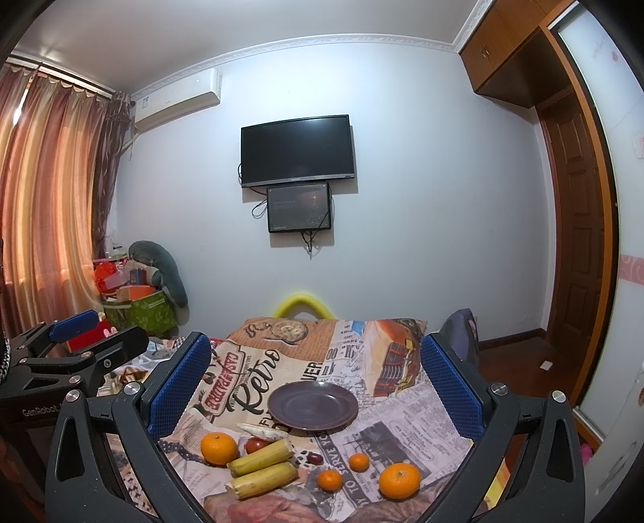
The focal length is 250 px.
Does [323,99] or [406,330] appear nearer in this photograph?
[406,330]

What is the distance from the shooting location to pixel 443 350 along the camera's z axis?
3.72 inches

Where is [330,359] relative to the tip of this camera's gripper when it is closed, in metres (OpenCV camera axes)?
(0.044, 0.237, 0.566)

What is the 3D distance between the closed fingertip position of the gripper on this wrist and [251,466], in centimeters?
32.4

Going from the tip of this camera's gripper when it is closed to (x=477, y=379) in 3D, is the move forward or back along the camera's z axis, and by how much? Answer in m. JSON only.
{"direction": "back", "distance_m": 0.056}

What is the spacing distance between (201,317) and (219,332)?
183 millimetres

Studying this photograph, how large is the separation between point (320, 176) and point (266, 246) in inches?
22.48

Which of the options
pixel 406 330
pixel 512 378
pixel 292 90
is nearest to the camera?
pixel 406 330

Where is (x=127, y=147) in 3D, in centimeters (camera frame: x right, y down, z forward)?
(-172.7, -110.4, 161.6)

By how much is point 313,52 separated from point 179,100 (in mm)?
1080

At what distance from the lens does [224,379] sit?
57.9 cm

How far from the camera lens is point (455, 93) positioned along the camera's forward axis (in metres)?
1.31

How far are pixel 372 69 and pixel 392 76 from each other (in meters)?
0.15

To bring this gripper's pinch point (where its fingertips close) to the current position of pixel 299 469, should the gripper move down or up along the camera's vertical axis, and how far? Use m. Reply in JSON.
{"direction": "down", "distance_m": 0.296}

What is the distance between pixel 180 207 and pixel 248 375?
150.7cm

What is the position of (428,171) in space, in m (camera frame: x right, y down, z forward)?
(0.748, -0.622, 1.435)

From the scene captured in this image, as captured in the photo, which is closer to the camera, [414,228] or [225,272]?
[414,228]

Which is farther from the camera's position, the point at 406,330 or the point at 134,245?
the point at 134,245

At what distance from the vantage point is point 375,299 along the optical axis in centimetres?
157.9

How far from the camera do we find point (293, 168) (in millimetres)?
1454

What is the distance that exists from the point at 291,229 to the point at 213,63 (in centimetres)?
161.4

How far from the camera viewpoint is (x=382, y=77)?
1360 millimetres

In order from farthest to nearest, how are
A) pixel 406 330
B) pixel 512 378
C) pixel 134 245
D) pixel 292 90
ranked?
pixel 134 245
pixel 292 90
pixel 512 378
pixel 406 330

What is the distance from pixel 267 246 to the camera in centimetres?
160.7

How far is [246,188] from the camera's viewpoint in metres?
1.57

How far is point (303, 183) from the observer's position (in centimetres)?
146.6

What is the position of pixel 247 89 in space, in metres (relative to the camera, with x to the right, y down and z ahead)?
(-0.502, -1.319, 1.464)
